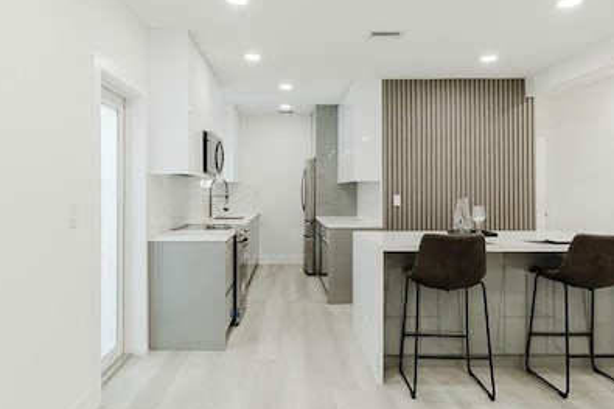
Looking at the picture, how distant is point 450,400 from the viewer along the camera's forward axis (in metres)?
3.00

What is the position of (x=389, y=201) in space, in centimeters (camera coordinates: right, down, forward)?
(95, -5, 565)

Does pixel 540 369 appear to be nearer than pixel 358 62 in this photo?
Yes

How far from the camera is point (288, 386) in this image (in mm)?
3087

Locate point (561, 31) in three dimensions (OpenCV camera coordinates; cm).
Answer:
(210, -145, 407)

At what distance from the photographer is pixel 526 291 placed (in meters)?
3.57

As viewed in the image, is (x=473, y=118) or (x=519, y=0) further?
(x=473, y=118)

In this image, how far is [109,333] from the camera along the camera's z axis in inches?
130

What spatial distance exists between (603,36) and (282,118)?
485 cm

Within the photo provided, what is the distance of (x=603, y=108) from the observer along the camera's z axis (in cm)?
567

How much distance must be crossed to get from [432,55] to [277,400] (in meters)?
3.47

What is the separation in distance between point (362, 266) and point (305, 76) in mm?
2533

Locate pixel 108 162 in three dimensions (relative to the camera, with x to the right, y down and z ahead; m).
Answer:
(-1.44, -0.30, 3.23)

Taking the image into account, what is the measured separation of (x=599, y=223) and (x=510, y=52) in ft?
8.07

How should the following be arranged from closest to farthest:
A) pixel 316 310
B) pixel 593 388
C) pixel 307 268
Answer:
1. pixel 593 388
2. pixel 316 310
3. pixel 307 268

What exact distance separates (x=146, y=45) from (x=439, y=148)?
11.7 ft

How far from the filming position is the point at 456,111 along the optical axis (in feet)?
18.6

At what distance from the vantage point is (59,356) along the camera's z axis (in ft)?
7.26

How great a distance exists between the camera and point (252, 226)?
6.52 m

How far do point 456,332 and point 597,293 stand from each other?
1.05 metres

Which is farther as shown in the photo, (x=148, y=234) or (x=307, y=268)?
(x=307, y=268)

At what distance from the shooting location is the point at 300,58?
4.59m

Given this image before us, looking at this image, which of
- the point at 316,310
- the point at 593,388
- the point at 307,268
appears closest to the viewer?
the point at 593,388
